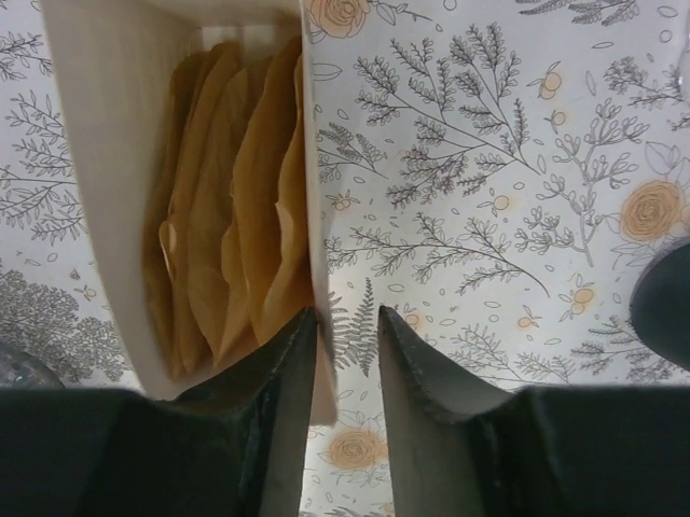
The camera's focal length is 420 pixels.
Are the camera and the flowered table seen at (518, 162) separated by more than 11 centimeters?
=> yep
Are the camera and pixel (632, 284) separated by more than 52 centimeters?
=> nope
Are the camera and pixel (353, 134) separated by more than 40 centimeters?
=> nope
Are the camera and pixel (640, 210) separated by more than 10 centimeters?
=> yep
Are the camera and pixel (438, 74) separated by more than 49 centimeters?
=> nope
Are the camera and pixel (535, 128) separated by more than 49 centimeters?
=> nope
